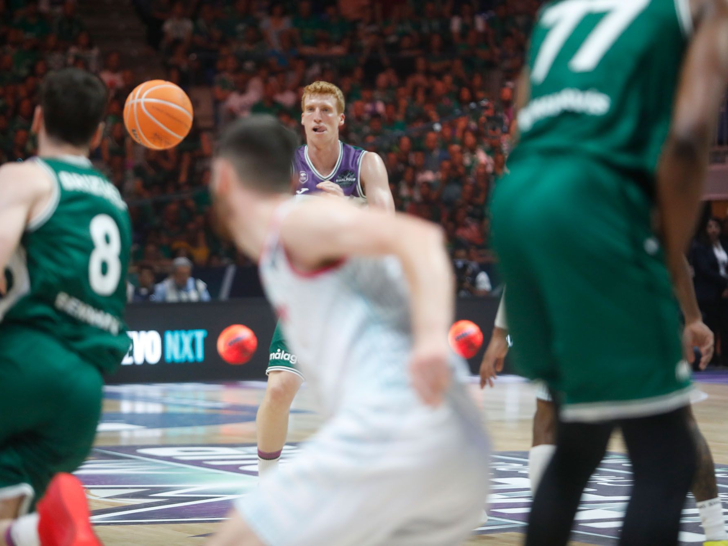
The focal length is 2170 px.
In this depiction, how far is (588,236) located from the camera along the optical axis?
466cm

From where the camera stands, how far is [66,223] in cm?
619

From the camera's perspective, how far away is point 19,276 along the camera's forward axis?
6.18 metres

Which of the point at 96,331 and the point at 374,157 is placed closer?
the point at 96,331

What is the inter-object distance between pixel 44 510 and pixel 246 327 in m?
20.3

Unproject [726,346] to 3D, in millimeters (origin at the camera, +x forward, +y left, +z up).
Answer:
(29362, -4894, -990)

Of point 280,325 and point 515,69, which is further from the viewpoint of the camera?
point 515,69

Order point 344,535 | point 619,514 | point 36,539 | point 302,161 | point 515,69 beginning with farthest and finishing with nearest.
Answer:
point 515,69
point 302,161
point 619,514
point 36,539
point 344,535

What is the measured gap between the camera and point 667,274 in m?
4.82

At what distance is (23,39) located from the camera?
33700 mm

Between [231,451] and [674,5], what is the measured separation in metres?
10.5

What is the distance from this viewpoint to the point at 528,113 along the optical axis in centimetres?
521

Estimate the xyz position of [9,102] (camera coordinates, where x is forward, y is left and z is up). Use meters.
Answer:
(31.70, 5.18, 2.49)

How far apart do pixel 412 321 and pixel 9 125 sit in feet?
88.3

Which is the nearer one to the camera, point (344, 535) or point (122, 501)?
point (344, 535)

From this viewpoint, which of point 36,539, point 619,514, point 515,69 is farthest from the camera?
point 515,69

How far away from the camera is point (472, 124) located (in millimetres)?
32162

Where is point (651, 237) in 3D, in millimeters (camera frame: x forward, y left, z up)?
(4791, -633, 79)

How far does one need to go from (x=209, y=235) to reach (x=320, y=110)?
58.5 ft

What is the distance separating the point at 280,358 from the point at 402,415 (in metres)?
6.46

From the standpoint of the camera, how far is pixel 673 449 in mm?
4807

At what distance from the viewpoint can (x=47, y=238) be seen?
242 inches

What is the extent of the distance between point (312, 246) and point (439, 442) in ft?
1.65
